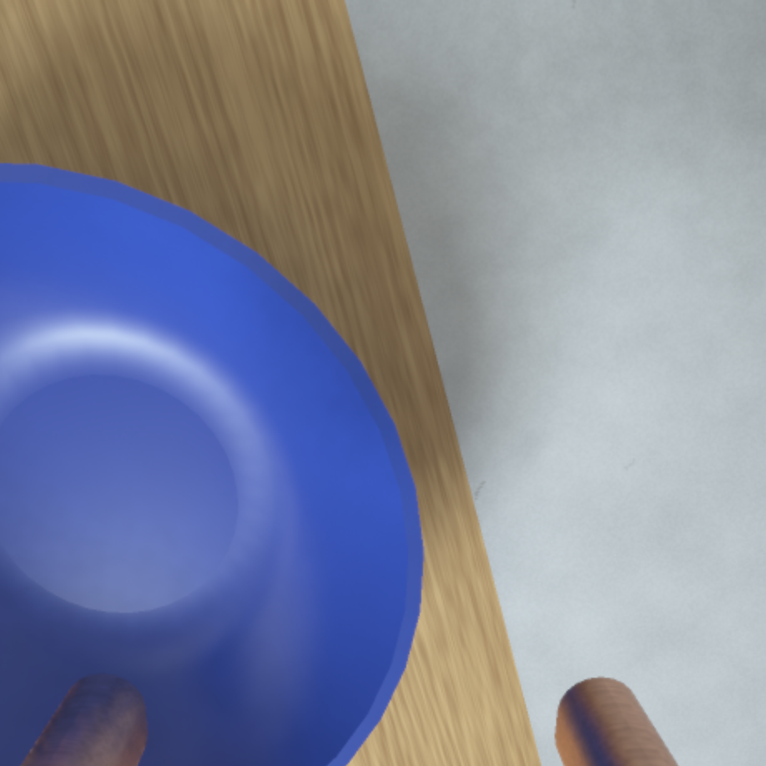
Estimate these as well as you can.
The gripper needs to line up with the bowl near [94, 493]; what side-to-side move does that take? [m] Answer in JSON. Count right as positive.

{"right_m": -0.065}

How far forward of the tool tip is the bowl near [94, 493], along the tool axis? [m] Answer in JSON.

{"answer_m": 0.060}

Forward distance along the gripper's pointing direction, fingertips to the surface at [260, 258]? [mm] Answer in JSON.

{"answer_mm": 25}

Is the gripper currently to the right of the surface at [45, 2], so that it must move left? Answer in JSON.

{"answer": true}

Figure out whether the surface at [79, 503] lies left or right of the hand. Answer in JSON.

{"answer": "left"}

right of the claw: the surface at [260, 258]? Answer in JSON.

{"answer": false}

